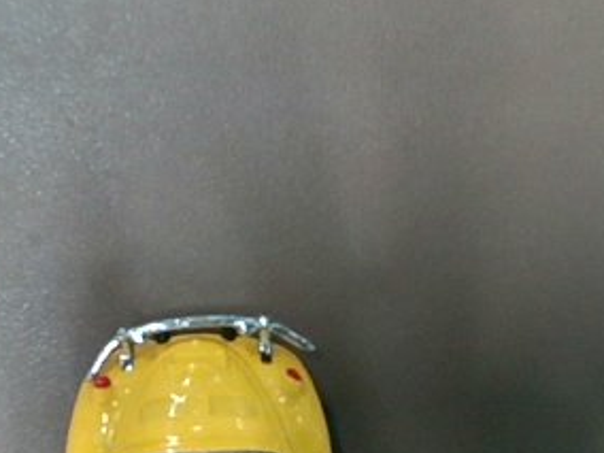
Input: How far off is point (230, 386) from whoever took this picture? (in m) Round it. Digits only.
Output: 0.13
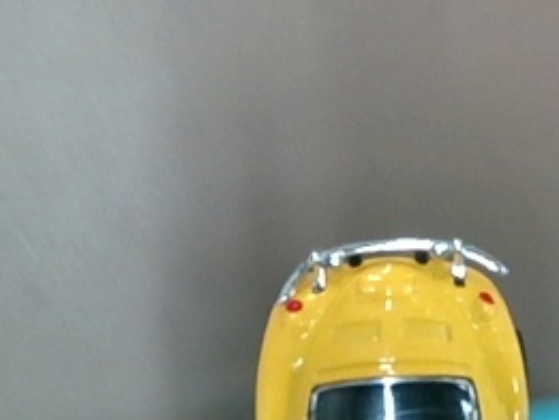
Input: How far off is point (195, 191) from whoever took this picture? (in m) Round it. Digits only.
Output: 0.30
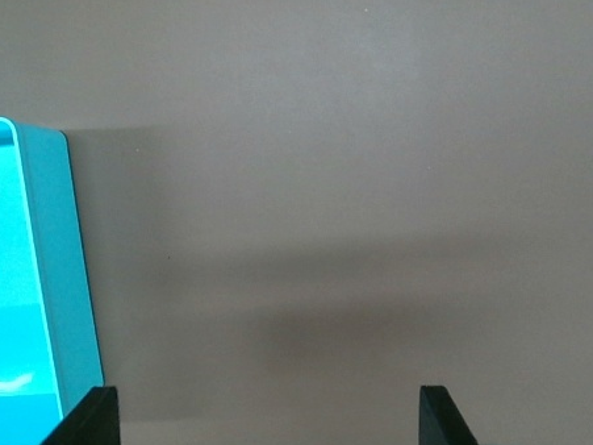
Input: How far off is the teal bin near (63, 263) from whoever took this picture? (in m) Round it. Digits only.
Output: 0.52
